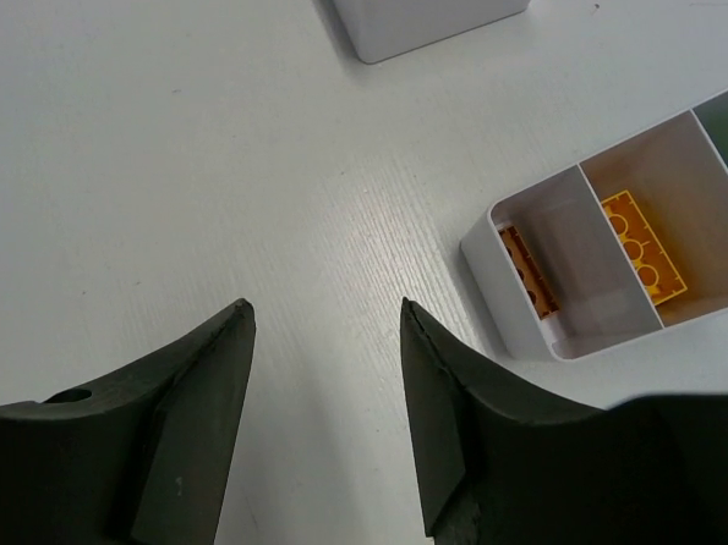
The lateral move that lines the hand up with the orange lego near column 657, row 273 is 7.0 inches to the right.
The axial distance from the jaws to the orange lego near column 657, row 273 is 3.1 inches.
